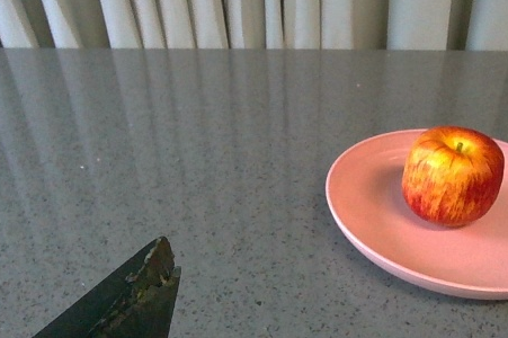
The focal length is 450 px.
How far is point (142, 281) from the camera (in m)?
0.082
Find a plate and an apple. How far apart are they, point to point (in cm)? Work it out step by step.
Plate: at (496, 257), depth ≈ 30.7 cm
Apple: at (453, 175), depth ≈ 29.8 cm
Gap across the image ≈ 6.6 cm
Depth gap = 30.7 - 29.8 = 0.9 cm
Total distance = √(gap across the image² + depth gap²) = √(6.6² + 0.9²) = 6.7 cm
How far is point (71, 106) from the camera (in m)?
0.533
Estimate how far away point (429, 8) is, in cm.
68.6
